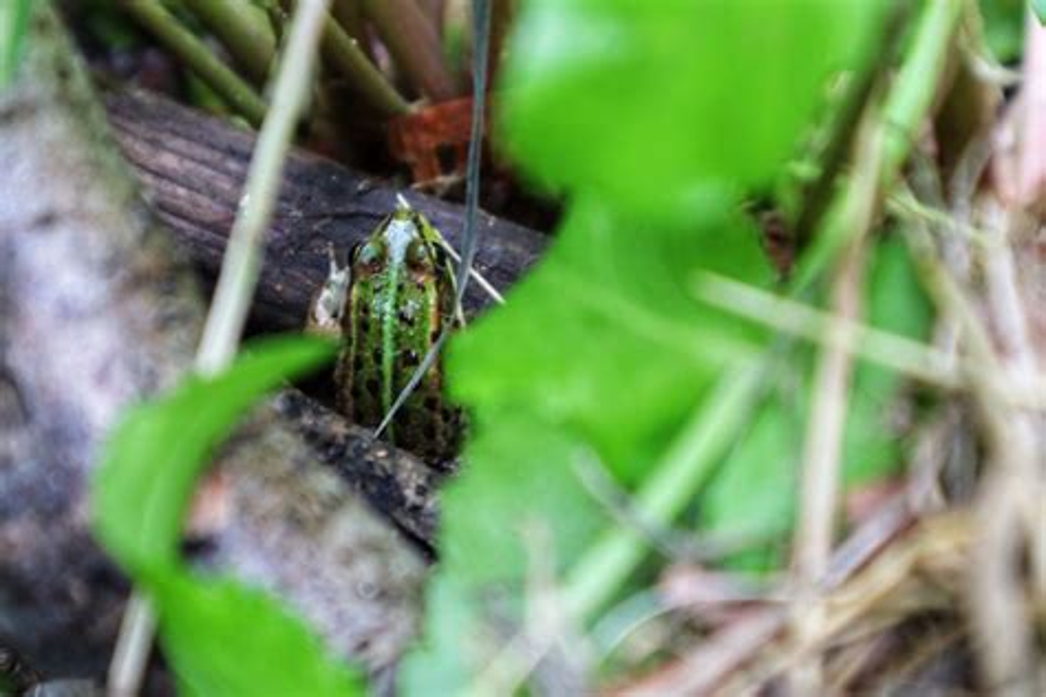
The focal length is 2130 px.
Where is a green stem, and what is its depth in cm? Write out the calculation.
Pixel: (663, 492)
Opposite edges: (572, 614), (760, 367)
Apparent size = √((760 - 572)² + (614 - 367)²) = 310 px
Physical size ≈ 5.6 cm
Distance = focal length × physical size / apparent size = 2130 × 5.6 / 310 = 38.5 cm
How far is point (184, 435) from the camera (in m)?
0.372
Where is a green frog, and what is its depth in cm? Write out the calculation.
Pixel: (393, 331)
Opposite edges: (400, 197), (404, 448)
Apparent size = √((404 - 400)² + (448 - 197)²) = 251 px
Physical size ≈ 7.5 cm
Distance = focal length × physical size / apparent size = 2130 × 7.5 / 251 = 63.6 cm
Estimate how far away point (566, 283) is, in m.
0.386
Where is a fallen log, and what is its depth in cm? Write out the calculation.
Pixel: (305, 206)
Opposite edges: (124, 153), (517, 276)
Apparent size = √((517 - 124)² + (276 - 153)²) = 412 px
Physical size ≈ 11.3 cm
Distance = focal length × physical size / apparent size = 2130 × 11.3 / 412 = 58.4 cm
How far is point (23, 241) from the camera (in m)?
0.426
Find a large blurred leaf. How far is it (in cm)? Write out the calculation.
Pixel: (614, 331)
Opposite edges: (477, 409), (758, 245)
Apparent size = √((758 - 477)² + (409 - 245)²) = 325 px
Physical size ≈ 5.9 cm
Distance = focal length × physical size / apparent size = 2130 × 5.9 / 325 = 38.7 cm
